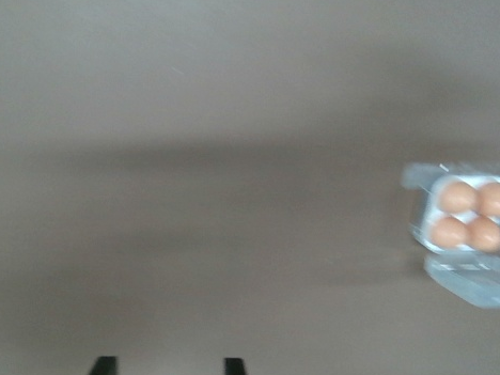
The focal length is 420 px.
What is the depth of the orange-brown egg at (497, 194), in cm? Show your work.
Actual size ~ 4.1 cm
Endpoints: (497, 182), (497, 215)
Apparent size = 215 - 182 = 33 px
Depth = focal length * actual size / apparent size = 420 * 4.1 / 33 = 52.2 cm
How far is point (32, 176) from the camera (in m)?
0.475
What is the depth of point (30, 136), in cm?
45.9
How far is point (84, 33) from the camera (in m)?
0.428
